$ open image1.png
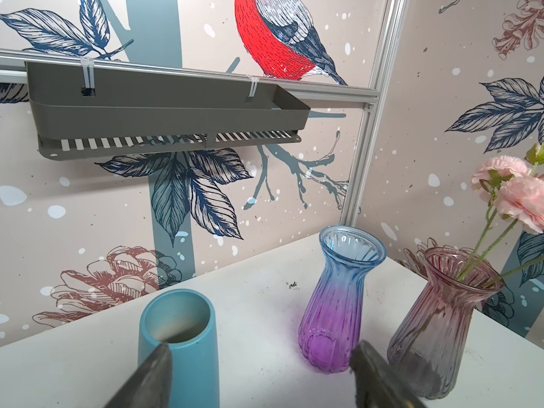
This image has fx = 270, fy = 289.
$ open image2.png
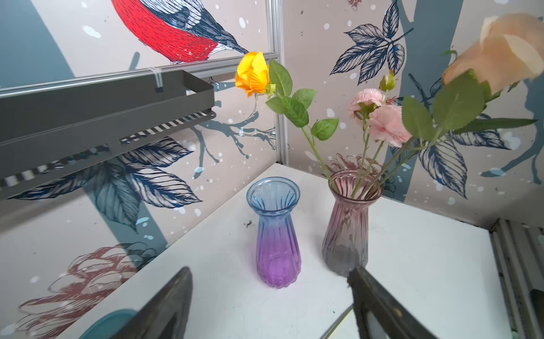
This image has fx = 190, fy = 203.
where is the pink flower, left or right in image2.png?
right

